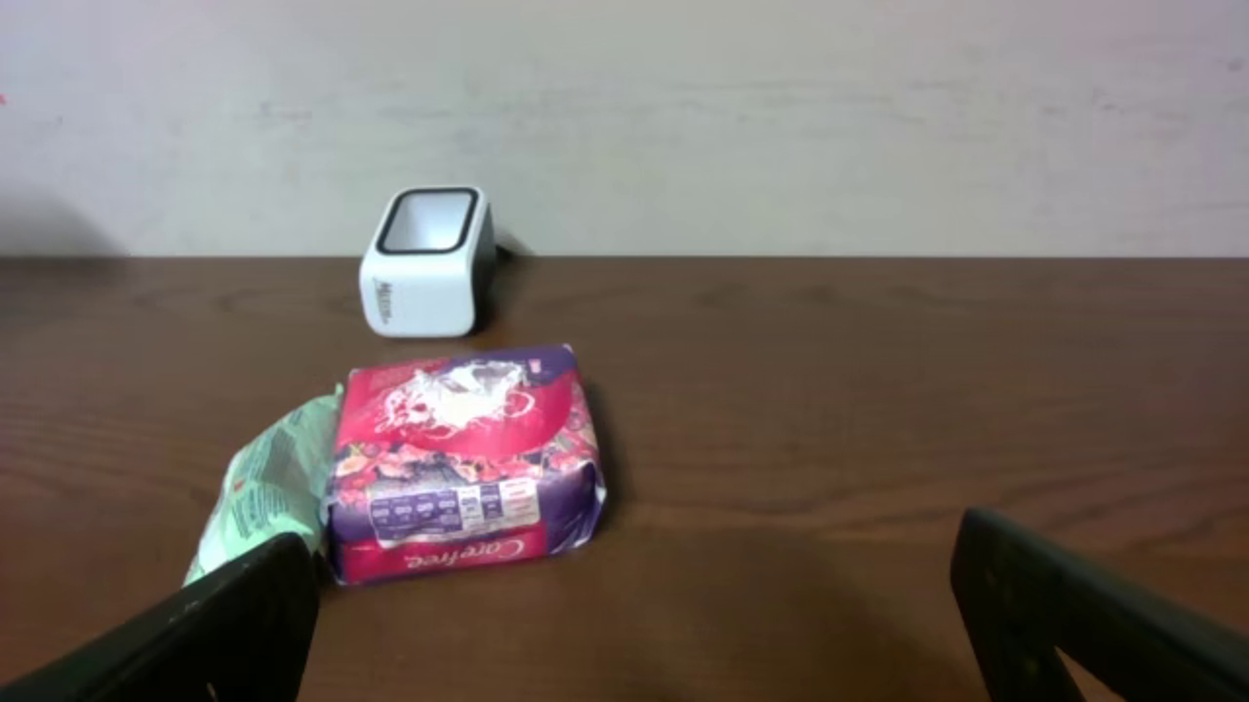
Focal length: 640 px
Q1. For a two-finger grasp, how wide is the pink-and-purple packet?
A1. About 120 millimetres, judging by the image.

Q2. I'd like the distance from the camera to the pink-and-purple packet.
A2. Maybe 281 millimetres.

